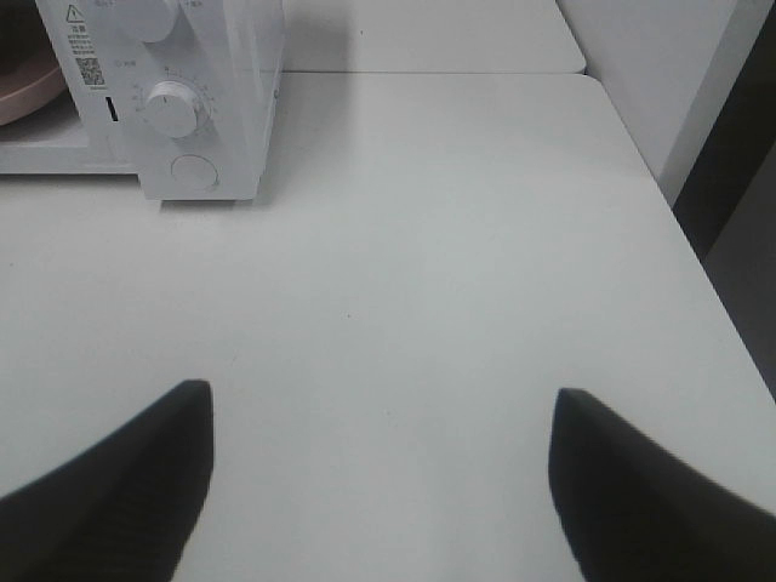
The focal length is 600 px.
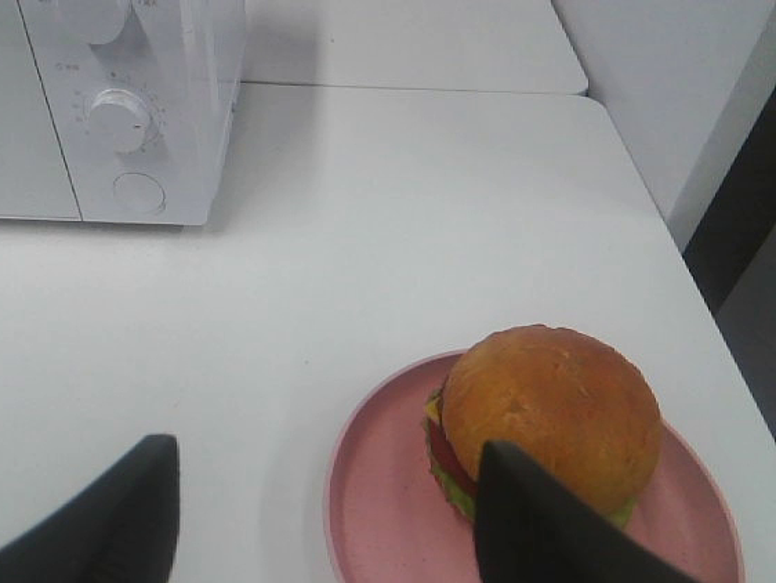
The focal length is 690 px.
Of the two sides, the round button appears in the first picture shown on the left.
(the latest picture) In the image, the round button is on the left.
